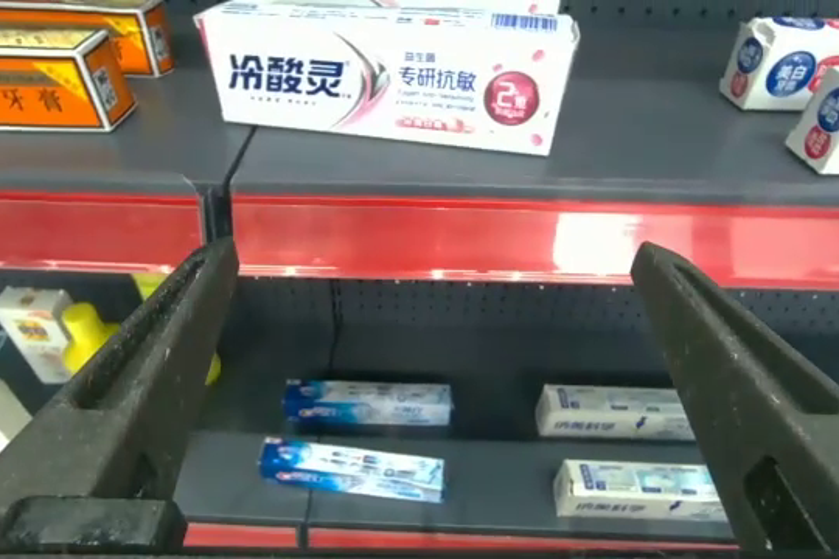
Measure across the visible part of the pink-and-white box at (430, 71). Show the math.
True size ≈ 18.6 cm
Opposite edges: (205, 47), (564, 86)
Size in pixels = √((564 - 205)² + (86 - 47)²) = 361 px
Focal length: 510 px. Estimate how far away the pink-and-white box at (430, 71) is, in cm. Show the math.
Depth = focal length × true size / size in pixels = 510 × 18.6 / 361 = 26.3 cm
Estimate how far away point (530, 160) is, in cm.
26.8
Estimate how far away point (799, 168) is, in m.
0.266
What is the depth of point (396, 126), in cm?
27.9
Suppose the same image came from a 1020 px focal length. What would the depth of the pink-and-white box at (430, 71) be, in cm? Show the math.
Depth = focal length × true size / size in pixels = 1020 × 18.6 / 361 = 52.6 cm
